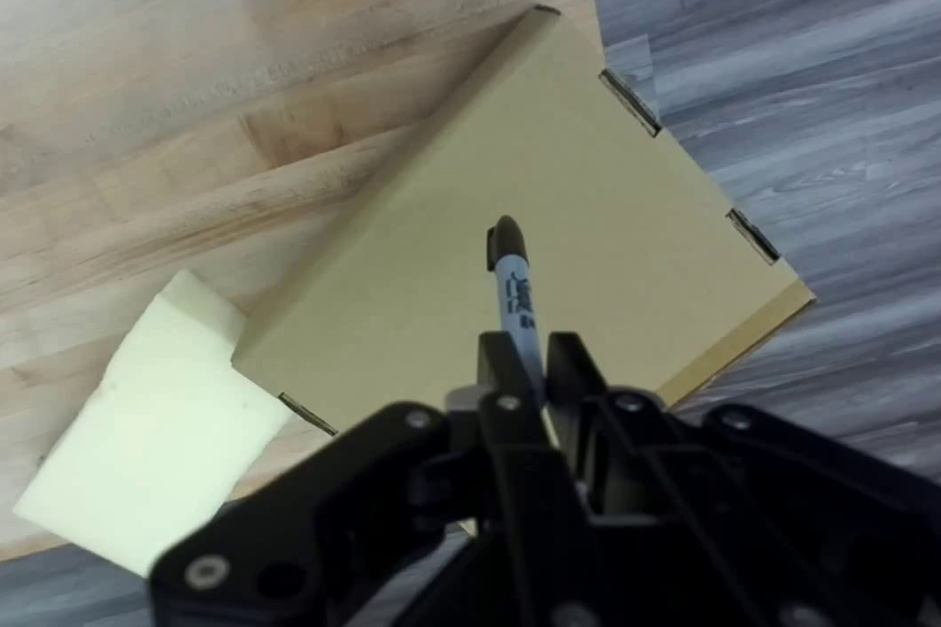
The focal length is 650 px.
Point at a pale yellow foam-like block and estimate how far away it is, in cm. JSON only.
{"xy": [145, 432], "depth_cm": 49.9}
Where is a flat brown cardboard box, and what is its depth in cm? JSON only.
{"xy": [412, 282], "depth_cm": 41.1}
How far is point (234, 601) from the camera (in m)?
0.079
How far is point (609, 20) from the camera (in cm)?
123.1
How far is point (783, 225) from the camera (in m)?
1.425
